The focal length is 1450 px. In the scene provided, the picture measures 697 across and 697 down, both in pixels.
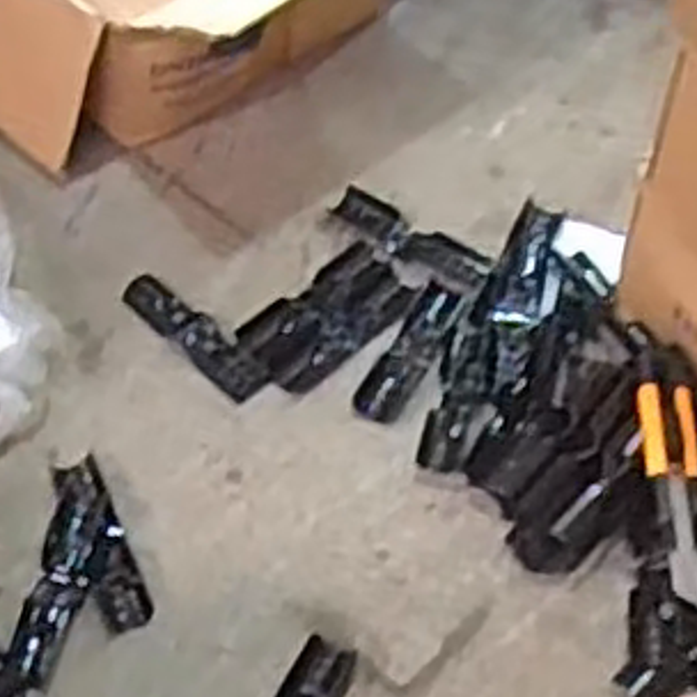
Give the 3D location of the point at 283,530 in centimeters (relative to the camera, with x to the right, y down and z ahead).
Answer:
(-4.3, 11.7, 93.4)

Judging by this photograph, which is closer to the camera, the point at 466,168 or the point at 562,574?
the point at 562,574

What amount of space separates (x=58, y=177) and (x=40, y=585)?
1.198 ft

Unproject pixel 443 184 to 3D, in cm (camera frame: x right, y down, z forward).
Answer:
(7.2, -12.6, 112.7)

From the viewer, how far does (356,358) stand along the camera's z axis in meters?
1.015

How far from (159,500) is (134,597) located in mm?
70

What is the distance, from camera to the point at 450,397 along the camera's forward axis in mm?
989

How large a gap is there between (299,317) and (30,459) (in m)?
0.217

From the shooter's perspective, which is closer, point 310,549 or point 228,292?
point 310,549

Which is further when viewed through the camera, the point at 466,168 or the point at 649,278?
the point at 466,168

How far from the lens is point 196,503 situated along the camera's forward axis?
94.0 centimetres

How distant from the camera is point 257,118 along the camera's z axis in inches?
46.28

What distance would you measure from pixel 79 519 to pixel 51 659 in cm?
9.1

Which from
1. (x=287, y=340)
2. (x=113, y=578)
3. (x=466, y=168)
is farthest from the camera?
(x=466, y=168)

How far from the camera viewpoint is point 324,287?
3.474ft

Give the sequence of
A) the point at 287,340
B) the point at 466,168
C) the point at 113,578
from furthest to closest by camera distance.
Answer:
the point at 466,168
the point at 287,340
the point at 113,578

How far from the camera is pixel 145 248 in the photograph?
107.8 centimetres

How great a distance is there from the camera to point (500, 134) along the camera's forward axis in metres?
1.159

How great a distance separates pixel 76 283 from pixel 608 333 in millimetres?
384

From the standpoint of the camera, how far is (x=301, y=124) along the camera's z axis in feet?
3.825

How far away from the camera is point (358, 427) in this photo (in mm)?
982

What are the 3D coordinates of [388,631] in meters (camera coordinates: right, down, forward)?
(0.024, 0.174, 0.898)

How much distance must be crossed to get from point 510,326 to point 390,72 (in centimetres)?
29.0
